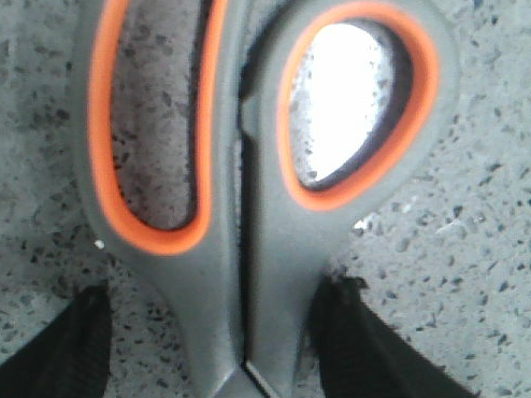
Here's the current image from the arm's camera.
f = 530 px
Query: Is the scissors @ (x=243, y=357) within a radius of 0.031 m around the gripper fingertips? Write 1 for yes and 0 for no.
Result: 1
